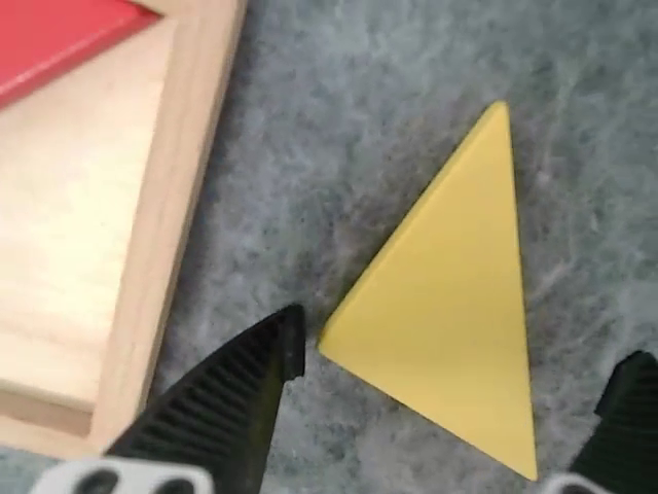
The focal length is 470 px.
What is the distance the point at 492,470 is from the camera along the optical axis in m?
0.138

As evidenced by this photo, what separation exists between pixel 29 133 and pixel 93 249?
1.15 inches

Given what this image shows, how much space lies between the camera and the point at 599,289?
11.6 centimetres

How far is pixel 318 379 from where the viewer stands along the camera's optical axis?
12.8 centimetres

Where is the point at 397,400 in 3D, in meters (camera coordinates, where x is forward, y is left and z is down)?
(0.130, -0.021, 0.044)

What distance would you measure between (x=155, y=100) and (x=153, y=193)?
20 millimetres

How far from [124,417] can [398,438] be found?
0.247ft

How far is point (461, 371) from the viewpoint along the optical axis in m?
0.117

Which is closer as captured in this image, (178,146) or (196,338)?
(178,146)

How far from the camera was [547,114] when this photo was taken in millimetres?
102

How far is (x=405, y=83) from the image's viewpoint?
3.96 inches

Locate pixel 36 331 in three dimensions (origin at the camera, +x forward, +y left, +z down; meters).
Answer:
(0.122, 0.074, 0.024)

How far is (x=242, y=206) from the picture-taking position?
0.112 m

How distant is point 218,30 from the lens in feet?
0.295

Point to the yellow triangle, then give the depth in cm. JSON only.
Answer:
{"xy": [452, 310], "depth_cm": 11.1}

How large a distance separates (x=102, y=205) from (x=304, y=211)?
0.047 meters

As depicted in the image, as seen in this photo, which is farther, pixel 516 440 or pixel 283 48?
pixel 516 440

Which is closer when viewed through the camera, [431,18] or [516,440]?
[431,18]
